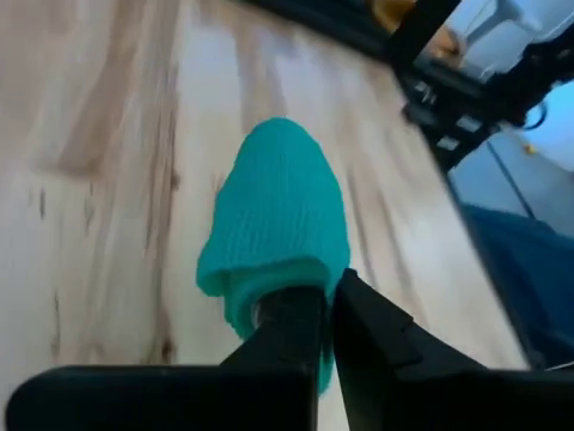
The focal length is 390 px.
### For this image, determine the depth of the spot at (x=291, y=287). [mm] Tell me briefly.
89mm or so.

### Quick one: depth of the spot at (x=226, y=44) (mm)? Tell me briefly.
Looks like 380mm.

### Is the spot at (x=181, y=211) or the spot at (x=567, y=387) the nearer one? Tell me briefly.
The spot at (x=567, y=387).

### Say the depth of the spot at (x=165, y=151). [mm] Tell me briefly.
It's about 253mm away.

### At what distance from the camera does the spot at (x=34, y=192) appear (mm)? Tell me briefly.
Roughly 192mm from the viewpoint.

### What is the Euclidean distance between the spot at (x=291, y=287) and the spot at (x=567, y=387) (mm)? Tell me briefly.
My estimate is 60mm.

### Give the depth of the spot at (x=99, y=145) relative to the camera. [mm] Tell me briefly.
Around 230mm.

